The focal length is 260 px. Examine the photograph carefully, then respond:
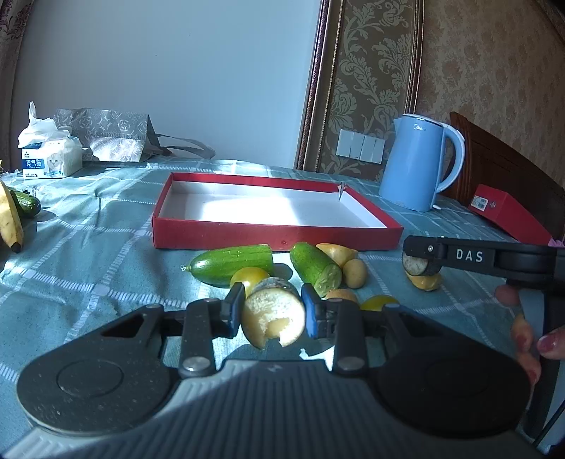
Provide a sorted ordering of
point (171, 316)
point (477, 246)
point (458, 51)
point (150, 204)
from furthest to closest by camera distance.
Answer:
point (458, 51) → point (150, 204) → point (477, 246) → point (171, 316)

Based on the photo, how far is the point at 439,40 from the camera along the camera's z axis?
0.728m

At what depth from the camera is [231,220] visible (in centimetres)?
34.1

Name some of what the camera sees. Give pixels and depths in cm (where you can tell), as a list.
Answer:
- tissue pack (49, 155)
- teal checked tablecloth (88, 247): 22.3 cm
- yellow tomato (249, 277)
- patterned paper bag (106, 134): 50.8 cm
- banana chunk (274, 316): 11.5 cm
- small potato (355, 273): 24.2 cm

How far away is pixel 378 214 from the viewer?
15.14 inches

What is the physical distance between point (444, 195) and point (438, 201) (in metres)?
0.238

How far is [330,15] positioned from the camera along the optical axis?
0.632 m

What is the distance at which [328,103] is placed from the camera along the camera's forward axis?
75.8 cm

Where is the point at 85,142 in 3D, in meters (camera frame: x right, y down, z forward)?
(-0.455, -0.197, 0.490)

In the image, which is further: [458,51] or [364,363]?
[458,51]

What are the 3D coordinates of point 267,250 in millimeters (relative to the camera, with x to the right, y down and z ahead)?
(-6, 23, 229)

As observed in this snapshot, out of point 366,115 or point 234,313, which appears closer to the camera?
point 234,313

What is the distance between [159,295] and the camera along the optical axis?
0.189m

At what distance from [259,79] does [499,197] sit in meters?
0.821

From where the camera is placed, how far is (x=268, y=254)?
0.226 metres

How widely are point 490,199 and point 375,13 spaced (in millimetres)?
724

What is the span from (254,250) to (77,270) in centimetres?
16.9

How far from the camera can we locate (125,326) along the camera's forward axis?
76 mm
